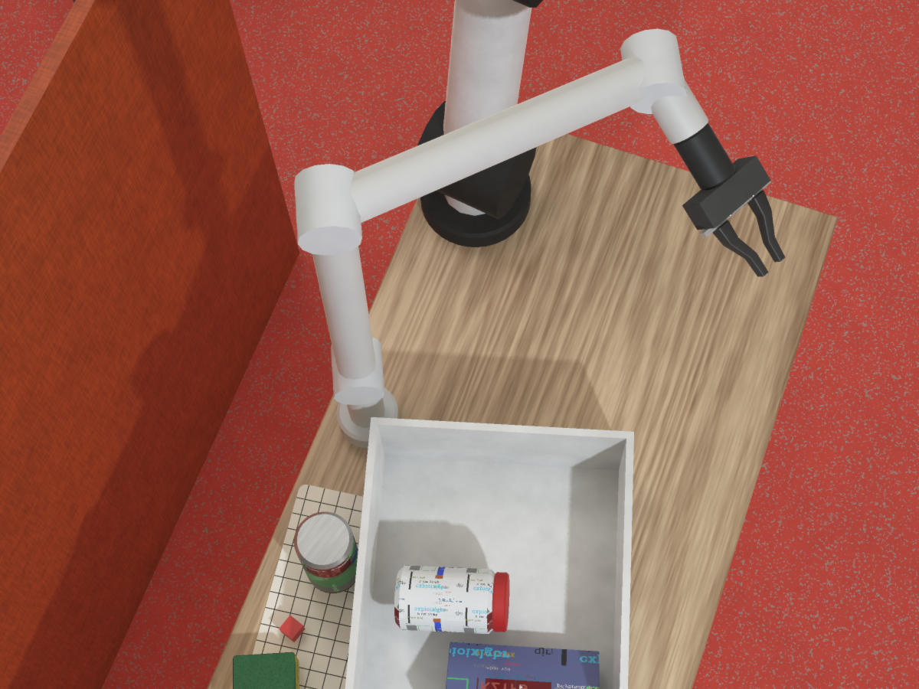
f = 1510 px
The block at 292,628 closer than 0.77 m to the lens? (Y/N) N
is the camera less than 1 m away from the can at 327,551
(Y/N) N
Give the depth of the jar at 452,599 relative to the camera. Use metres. 1.66 m
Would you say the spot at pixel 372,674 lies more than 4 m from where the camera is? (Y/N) N
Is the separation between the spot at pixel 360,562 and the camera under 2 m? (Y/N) Y
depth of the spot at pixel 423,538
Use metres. 1.79 m
